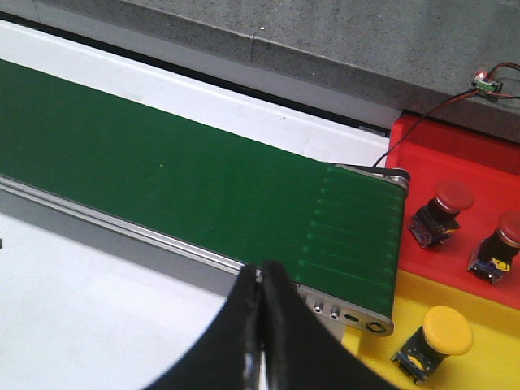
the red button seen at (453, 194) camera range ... 403 millimeters
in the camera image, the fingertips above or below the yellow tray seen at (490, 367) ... Above
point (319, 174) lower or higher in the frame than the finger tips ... Higher
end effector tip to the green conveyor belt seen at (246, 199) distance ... 267 millimeters
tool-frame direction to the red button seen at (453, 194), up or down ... Down
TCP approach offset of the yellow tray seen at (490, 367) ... 189 millimeters
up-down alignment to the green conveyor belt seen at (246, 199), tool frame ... Down by 75 millimeters
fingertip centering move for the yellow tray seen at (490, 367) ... Right by 208 millimeters / down by 213 millimeters
